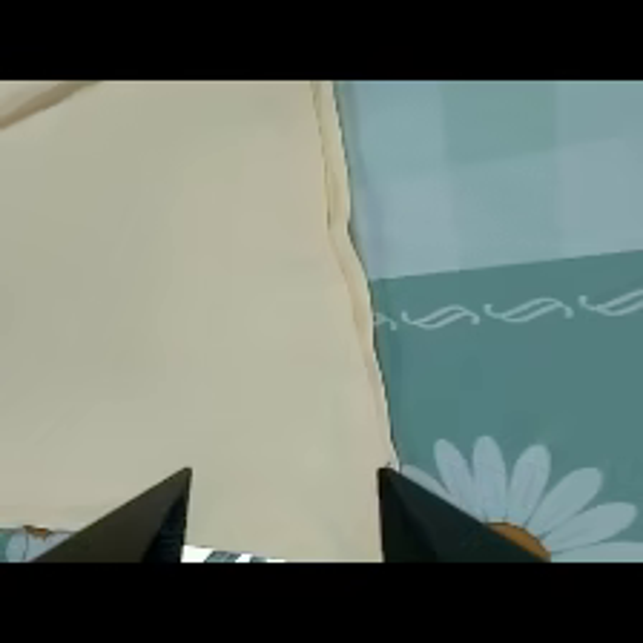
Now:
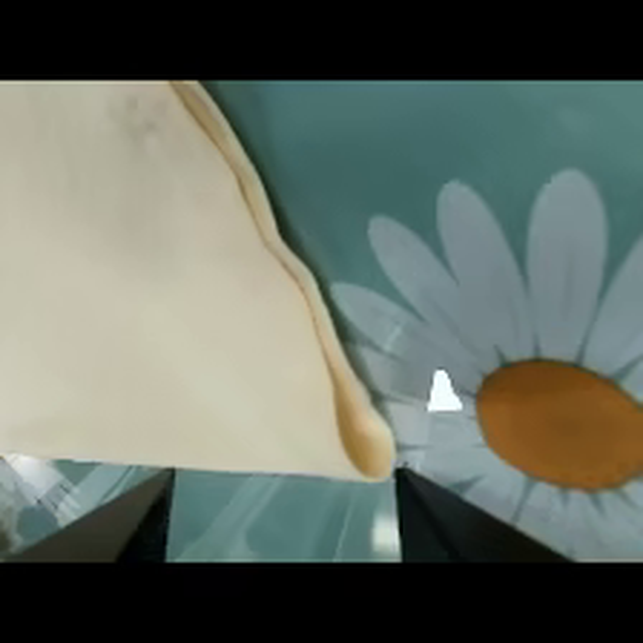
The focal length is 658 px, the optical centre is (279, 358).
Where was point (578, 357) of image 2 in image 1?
[524, 520]
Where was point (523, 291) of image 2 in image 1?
[506, 484]
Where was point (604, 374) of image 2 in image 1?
[534, 531]
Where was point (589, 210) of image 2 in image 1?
[543, 456]
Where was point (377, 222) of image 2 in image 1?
[441, 435]
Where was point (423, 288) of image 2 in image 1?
[455, 472]
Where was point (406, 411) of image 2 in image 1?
hidden
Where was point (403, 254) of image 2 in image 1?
[449, 453]
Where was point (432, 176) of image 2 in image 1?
[476, 423]
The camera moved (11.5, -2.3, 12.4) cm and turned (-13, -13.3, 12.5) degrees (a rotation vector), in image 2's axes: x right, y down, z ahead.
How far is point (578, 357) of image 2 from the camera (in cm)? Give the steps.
Same point in image 1: (524, 520)
Lens distortion: small
Corrected for the turn = (524, 520) rotated by (13, 13.3, -12.5) degrees = (727, 299)
Parallax in x = 727 − 578 = 149 px
Pixels from centre = 727 − 279 = 448 px
Depth = (focal length × move right − pixels from centre × move ahead) / parallax = (658 × 11.5 − 448 × 12.4) / 149 = (7567 − 5555.2) / 149 = 2011.8 / 149 = 13.5 cm
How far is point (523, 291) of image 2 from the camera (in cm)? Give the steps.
Same point in image 1: (506, 484)
Lens distortion: small
Corrected for the turn = (506, 484) rotated by (13, 13.3, -12.5) degrees = (700, 264)
Parallax in x = 700 − 523 = 177 px
Pixels from centre = 700 − 279 = 421 px
Depth = (focal length × move right − pixels from centre × move ahead) / parallax = (658 × 11.5 − 421 × 12.4) / 177 = (7567 − 5220.4) / 177 = 2346.6 / 177 = 13.3 cm
